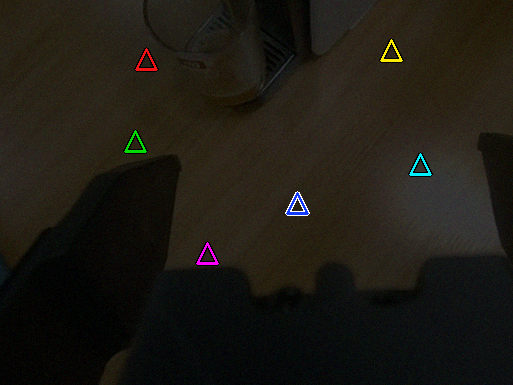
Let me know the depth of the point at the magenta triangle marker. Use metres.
0.335
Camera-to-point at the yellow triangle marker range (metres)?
0.351
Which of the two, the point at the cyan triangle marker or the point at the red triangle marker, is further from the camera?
point at the red triangle marker
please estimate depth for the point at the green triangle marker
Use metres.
0.365
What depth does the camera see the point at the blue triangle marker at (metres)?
0.333
